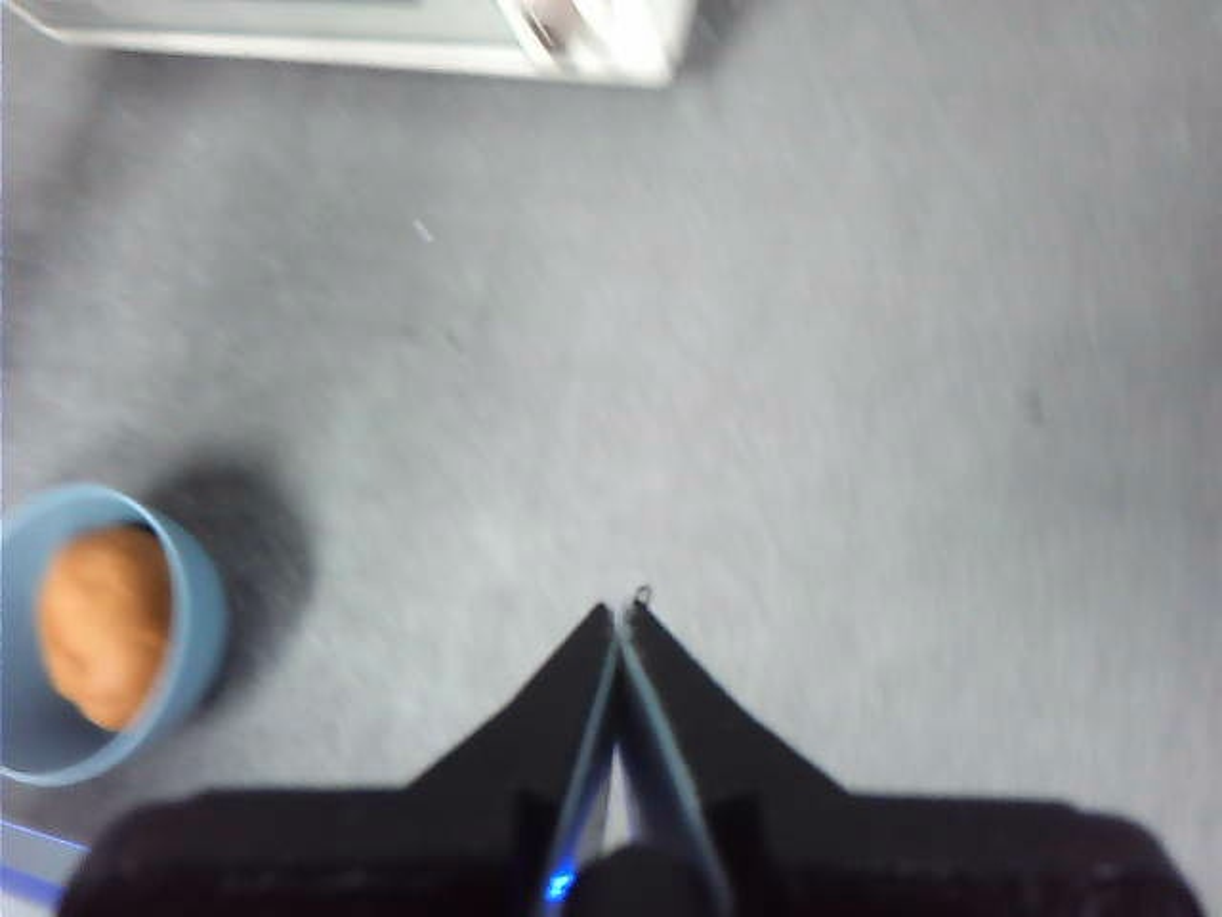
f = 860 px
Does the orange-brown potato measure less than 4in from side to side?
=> yes
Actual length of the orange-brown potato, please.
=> The physical length of the orange-brown potato comes to roughly 3in.
